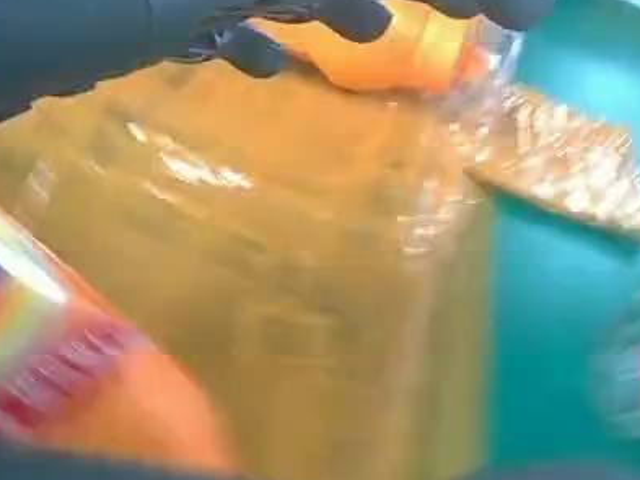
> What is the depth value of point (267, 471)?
About 234 mm.
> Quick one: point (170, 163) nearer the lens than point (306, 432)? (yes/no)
No.
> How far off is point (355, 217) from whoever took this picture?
About 332 mm.
